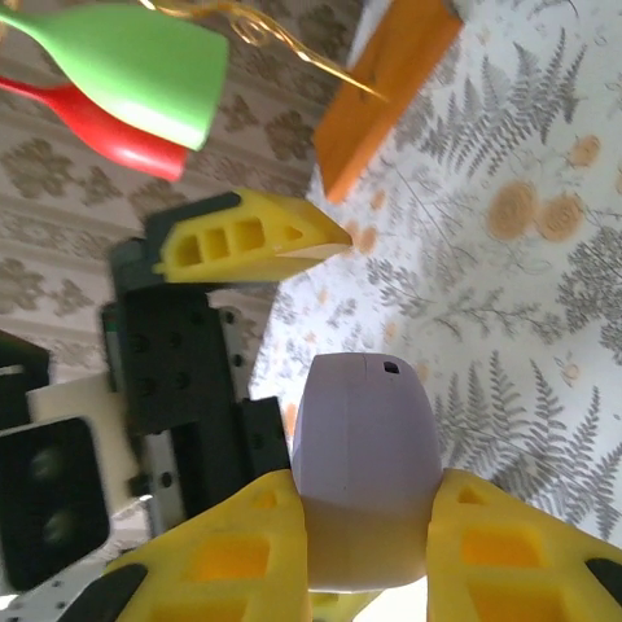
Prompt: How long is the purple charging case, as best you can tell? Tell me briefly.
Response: Around 4.4 centimetres, longest side.

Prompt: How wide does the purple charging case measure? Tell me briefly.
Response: 2.6 centimetres

